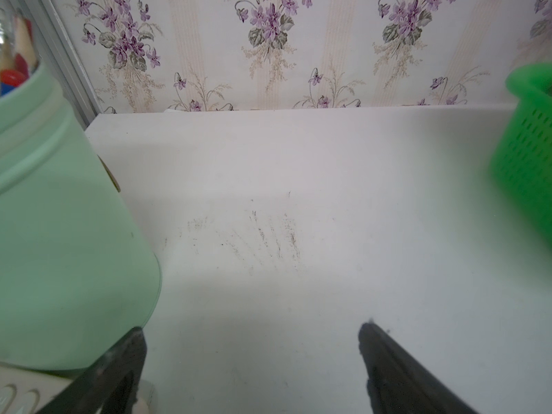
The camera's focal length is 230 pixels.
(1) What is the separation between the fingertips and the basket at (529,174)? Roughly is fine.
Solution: Around 31 centimetres
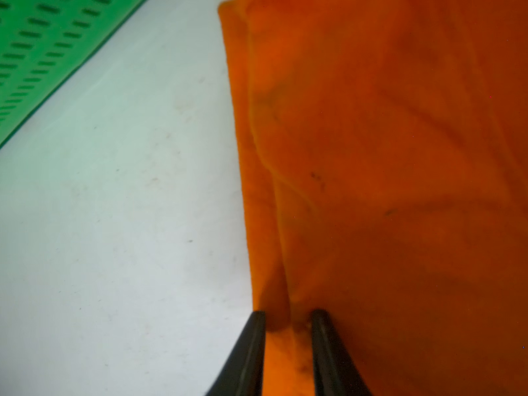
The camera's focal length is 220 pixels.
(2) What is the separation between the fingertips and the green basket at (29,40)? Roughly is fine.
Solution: Around 16 centimetres
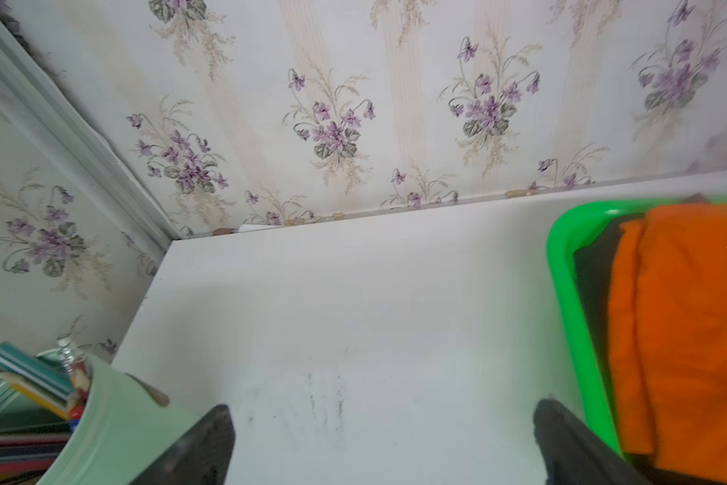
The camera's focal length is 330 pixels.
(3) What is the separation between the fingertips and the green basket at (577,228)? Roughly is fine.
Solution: Around 29 centimetres
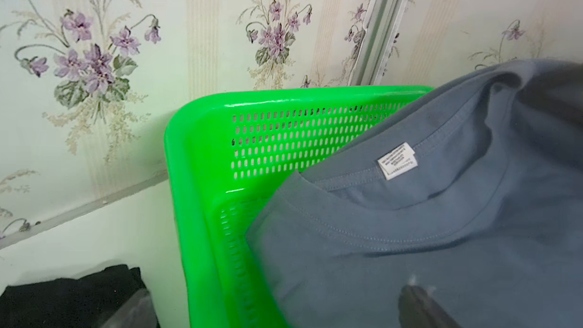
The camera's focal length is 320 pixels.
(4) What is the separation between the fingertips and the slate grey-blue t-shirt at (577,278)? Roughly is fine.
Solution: Around 22 centimetres
